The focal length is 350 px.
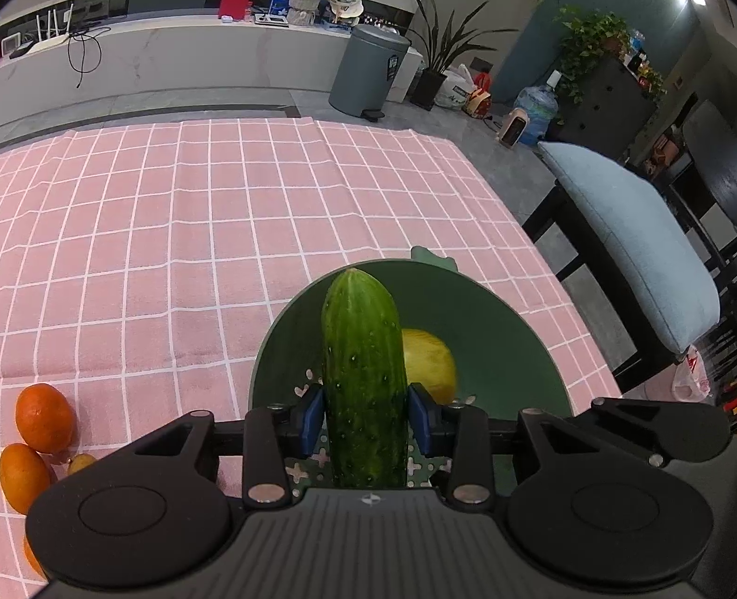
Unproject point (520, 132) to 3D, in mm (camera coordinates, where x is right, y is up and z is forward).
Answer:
(888, 992, 1743)

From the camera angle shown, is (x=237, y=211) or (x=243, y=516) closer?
(x=243, y=516)

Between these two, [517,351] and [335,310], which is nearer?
[335,310]

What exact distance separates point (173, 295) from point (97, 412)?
0.10 metres

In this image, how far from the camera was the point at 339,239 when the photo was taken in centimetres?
32.0

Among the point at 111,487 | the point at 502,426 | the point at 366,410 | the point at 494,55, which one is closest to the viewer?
the point at 111,487

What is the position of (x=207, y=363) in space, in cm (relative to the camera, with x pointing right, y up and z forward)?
(-10.8, -4.2, 21.3)

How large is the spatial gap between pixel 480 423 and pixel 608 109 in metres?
3.09

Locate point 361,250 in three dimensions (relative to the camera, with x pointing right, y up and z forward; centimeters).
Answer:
(-0.7, 4.5, 32.0)

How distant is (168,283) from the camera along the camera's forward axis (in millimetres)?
235

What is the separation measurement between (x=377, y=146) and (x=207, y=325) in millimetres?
345

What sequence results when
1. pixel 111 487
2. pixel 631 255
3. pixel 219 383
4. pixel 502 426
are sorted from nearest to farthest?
pixel 111 487
pixel 502 426
pixel 219 383
pixel 631 255

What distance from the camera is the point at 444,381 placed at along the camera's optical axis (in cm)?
20.0

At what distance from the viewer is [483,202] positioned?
18.06 inches

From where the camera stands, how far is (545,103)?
5.763 ft

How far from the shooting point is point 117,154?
0.965 ft

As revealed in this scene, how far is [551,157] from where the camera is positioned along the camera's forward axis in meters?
0.55

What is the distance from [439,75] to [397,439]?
198.8 cm

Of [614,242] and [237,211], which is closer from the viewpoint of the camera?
[237,211]

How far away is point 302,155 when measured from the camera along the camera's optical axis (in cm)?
38.4

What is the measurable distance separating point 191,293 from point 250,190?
0.442ft

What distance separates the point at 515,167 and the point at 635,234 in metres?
1.50

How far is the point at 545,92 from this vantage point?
1.76 metres
